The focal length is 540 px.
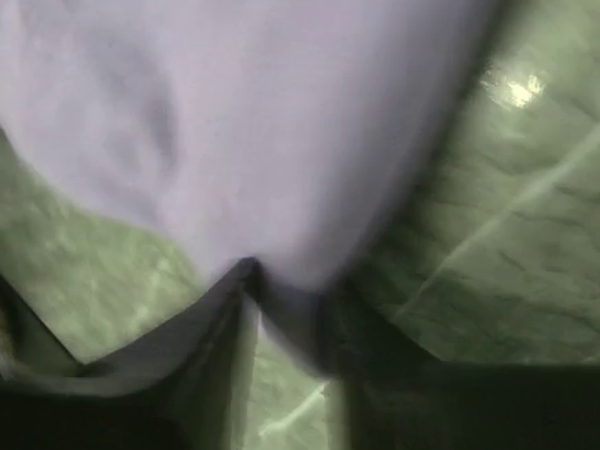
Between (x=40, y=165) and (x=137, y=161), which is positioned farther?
(x=40, y=165)

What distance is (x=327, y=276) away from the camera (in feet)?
0.455

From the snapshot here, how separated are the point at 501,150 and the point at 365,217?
3.6cm

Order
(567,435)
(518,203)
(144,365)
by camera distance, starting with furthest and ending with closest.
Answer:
(518,203) → (144,365) → (567,435)

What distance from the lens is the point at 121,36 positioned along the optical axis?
0.161 m

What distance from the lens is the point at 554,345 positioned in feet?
0.381

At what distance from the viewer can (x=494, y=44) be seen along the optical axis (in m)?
0.100

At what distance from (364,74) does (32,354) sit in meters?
0.431

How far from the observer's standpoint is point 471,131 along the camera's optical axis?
0.110 meters

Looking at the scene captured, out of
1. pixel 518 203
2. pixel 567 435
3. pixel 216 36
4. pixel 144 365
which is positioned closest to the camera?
pixel 567 435

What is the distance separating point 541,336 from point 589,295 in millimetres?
16

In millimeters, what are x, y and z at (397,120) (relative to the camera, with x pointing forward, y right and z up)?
(112, 20, 22)

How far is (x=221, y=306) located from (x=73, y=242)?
21.4cm

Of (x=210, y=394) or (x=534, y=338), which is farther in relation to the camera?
(x=534, y=338)

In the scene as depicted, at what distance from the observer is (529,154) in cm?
10.4

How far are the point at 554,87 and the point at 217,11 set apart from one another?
0.261 feet

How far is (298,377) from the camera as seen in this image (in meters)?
0.189

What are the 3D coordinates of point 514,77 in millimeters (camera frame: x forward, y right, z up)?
(100, 40, 28)

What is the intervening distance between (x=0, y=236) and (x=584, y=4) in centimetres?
40.5

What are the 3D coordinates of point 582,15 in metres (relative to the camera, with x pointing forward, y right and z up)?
(0.088, 0.048, 0.035)

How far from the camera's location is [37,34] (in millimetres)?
184

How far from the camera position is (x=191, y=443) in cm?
7.7
